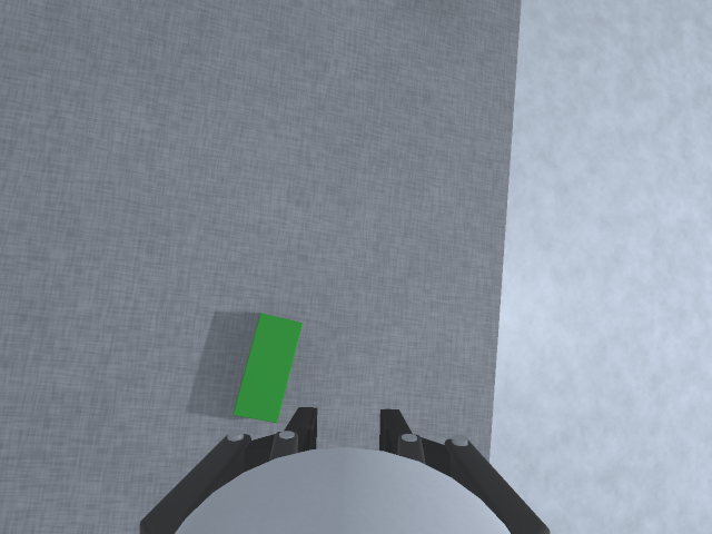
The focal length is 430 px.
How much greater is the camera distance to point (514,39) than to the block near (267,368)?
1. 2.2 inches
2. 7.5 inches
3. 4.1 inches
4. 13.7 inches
3. 4.1 inches
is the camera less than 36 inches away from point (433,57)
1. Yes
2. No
1. Yes
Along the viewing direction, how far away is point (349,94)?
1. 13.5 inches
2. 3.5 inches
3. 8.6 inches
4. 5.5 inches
1. 13.5 inches
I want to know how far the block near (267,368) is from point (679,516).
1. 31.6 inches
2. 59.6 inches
2. 59.6 inches
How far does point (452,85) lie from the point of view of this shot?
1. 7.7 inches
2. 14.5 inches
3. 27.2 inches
2. 14.5 inches
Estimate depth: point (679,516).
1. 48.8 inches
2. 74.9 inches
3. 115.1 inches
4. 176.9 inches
1. 48.8 inches
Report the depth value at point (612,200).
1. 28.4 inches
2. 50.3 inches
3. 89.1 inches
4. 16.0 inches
2. 50.3 inches
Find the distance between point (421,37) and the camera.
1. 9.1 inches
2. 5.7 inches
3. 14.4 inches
3. 14.4 inches
